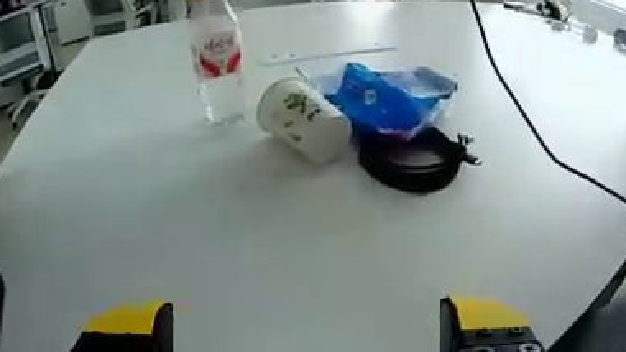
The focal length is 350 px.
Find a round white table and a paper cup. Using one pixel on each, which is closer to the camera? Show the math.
Round white table: pixel (263, 287), depth ≈ 22.7 cm
Paper cup: pixel (299, 120), depth ≈ 33.0 cm
Depths: 22.7 < 33.0
Closer to the camera: round white table
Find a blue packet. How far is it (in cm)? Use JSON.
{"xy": [390, 101], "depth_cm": 38.2}
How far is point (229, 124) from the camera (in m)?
0.402
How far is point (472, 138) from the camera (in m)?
0.351
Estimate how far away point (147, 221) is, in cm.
28.0
